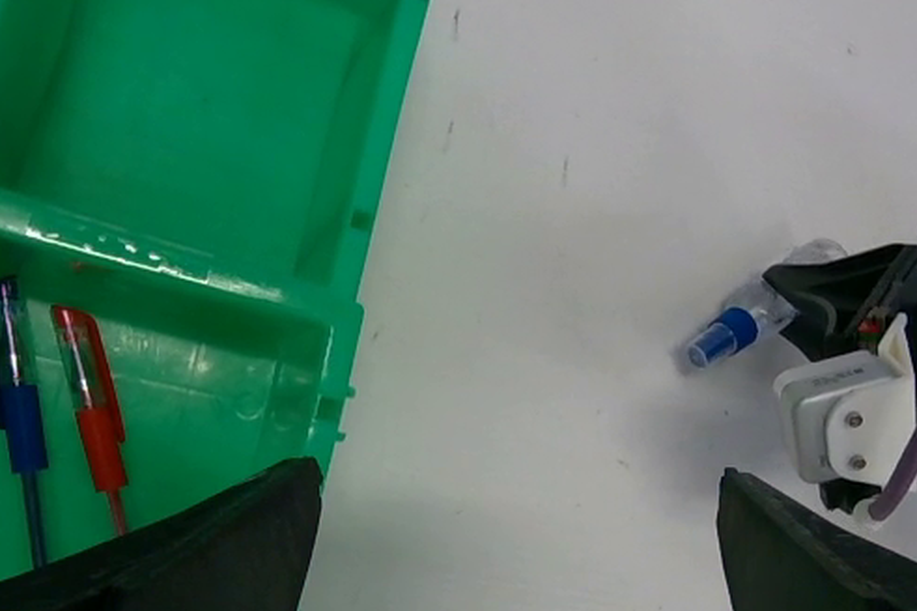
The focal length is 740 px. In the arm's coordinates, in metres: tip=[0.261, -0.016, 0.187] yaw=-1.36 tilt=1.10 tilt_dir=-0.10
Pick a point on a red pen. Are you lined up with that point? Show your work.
Red pen: at (84, 359)
Where the gripper would land, going straight down: (311, 486)
Error right in the image: about -0.083 m
Error up in the image: about 0.041 m
Image right, in the arm's axes = (cos(yaw), sin(yaw)) = (cos(-1.36), sin(-1.36)) = (0.209, -0.978)
Image up, in the arm's axes = (-sin(yaw), cos(yaw)) = (0.978, 0.209)
Move = error right * image right + error up * image up = -0.083 * (0.209, -0.978) + 0.041 * (0.978, 0.209) = (0.023, 0.090) m
Target = tip + move = (0.261, -0.016) + (0.023, 0.090) = (0.284, 0.074) m
Length of the move = sqrt(0.023^2 + 0.090^2) = 0.093 m
Lined up (within 0.02 m)? 0.093 >= 0.02, so no
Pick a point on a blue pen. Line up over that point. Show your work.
Blue pen: at (2, 316)
Where the gripper would land, going straight down: (311, 486)
Error right in the image: about -0.108 m
Error up in the image: about 0.054 m
Image right, in the arm's axes = (cos(yaw), sin(yaw)) = (cos(-1.36), sin(-1.36)) = (0.209, -0.978)
Image up, in the arm's axes = (-sin(yaw), cos(yaw)) = (0.978, 0.209)
Move = error right * image right + error up * image up = -0.108 * (0.209, -0.978) + 0.054 * (0.978, 0.209) = (0.030, 0.117) m
Target = tip + move = (0.261, -0.016) + (0.030, 0.117) = (0.291, 0.101) m
Length of the move = sqrt(0.030^2 + 0.117^2) = 0.121 m
Lined up already (within 0.02 m)? 0.121 >= 0.02, so no
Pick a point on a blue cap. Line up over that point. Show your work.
Blue cap: at (736, 327)
Where the gripper would land, going straight down: (311, 486)
Error right in the image: about 0.211 m
Error up in the image: about 0.087 m
Image right, in the arm's axes = (cos(yaw), sin(yaw)) = (cos(-1.36), sin(-1.36)) = (0.209, -0.978)
Image up, in the arm's axes = (-sin(yaw), cos(yaw)) = (0.978, 0.209)
Move = error right * image right + error up * image up = 0.211 * (0.209, -0.978) + 0.087 * (0.978, 0.209) = (0.129, -0.188) m
Target = tip + move = (0.261, -0.016) + (0.129, -0.188) = (0.390, -0.204) m
Length of the move = sqrt(0.129^2 + (-0.188)^2) = 0.228 m
Lined up already (within 0.02 m)? 0.228 >= 0.02, so no
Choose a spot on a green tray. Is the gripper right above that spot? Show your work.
Green tray: at (172, 113)
Where the gripper would land, going straight down: (311, 486)
Error right in the image: about -0.063 m
Error up in the image: about 0.142 m
Image right, in the arm's axes = (cos(yaw), sin(yaw)) = (cos(-1.36), sin(-1.36)) = (0.209, -0.978)
Image up, in the arm's axes = (-sin(yaw), cos(yaw)) = (0.978, 0.209)
Move = error right * image right + error up * image up = -0.063 * (0.209, -0.978) + 0.142 * (0.978, 0.209) = (0.126, 0.091) m
Target = tip + move = (0.261, -0.016) + (0.126, 0.091) = (0.387, 0.075) m
Length of the move = sqrt(0.126^2 + 0.091^2) = 0.155 m
Lined up (within 0.02 m)? 0.155 >= 0.02, so no
